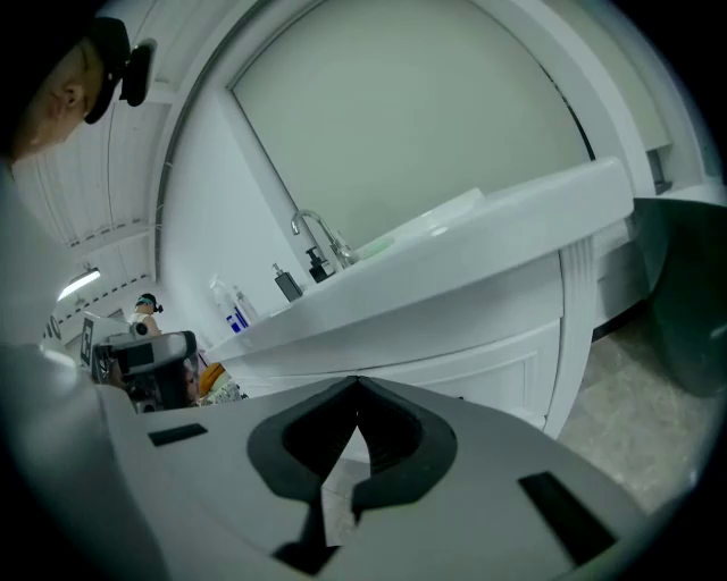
Seen from the camera, which is farther off, the panelled white cabinet @ x=500, y=364 or the spot at pixel x=352, y=227? Answer: the spot at pixel x=352, y=227
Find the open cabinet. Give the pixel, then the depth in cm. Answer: open cabinet not visible
